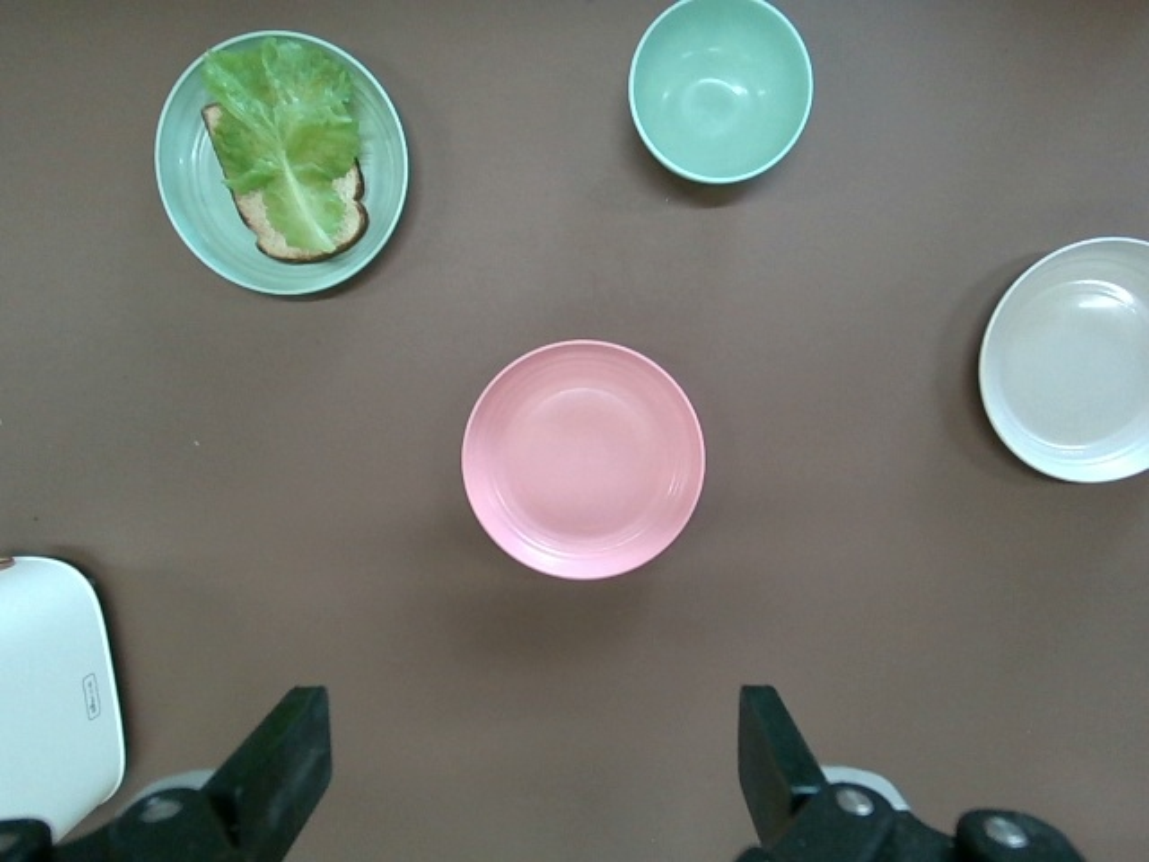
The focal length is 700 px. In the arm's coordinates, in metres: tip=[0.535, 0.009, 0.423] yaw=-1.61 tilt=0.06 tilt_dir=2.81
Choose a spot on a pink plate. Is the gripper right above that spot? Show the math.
Pink plate: pixel (582, 458)
Going straight down, the gripper lands at: (577, 436)
Error right in the picture ≈ 0.004 m
Error up in the picture ≈ -0.019 m
Picture right, in the arm's axes = (cos(yaw), sin(yaw)) = (cos(-1.61), sin(-1.61)) = (-0.039, -0.999)
Picture up, in the arm's axes = (-sin(yaw), cos(yaw)) = (0.999, -0.039)
Move = error right × picture right + error up × picture up = 0.004 × (-0.039, -0.999) + (-0.019) × (0.999, -0.039) = (-0.019, -0.003) m
Target = tip + move = (0.535, 0.009) + (-0.019, -0.003) = (0.516, 0.006) m
Length of the move = √((-0.019)² + (-0.003)²) = 0.019 m
Lined up (within 0.02 m)? 0.019 < 0.02, so yes
